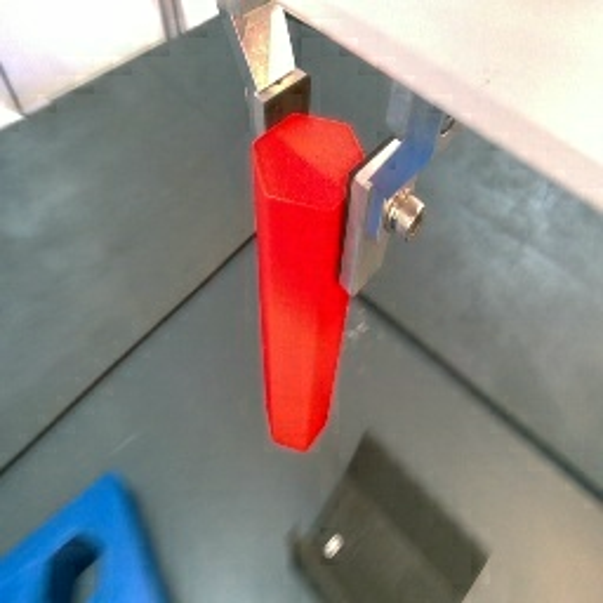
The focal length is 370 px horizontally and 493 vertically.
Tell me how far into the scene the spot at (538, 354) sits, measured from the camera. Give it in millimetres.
approximately 361 millimetres
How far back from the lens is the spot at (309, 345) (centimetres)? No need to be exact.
approximately 16 centimetres
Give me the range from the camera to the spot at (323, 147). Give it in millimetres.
approximately 129 millimetres
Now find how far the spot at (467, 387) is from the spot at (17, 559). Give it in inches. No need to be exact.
approximately 17 inches
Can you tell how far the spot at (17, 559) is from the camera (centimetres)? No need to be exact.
approximately 28 centimetres
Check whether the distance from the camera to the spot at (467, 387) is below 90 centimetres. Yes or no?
yes
